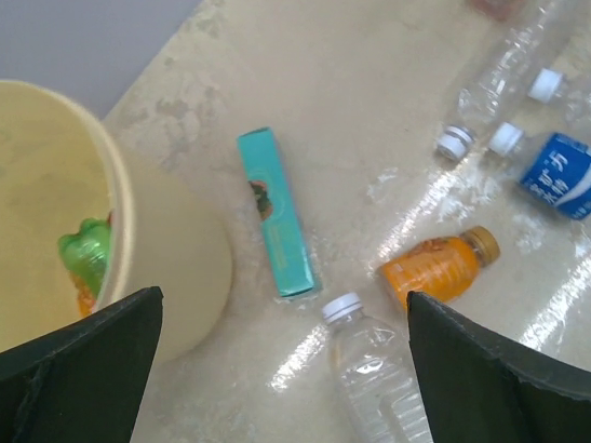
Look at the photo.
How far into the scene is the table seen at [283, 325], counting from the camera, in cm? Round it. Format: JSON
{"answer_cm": 47}

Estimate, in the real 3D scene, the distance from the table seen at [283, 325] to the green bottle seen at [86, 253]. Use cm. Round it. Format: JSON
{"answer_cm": 22}

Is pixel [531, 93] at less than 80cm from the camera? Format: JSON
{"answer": true}

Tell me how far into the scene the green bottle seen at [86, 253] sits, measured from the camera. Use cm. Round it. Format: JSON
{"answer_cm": 41}

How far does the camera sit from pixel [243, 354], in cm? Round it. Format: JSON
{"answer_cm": 47}

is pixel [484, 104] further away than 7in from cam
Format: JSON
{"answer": true}

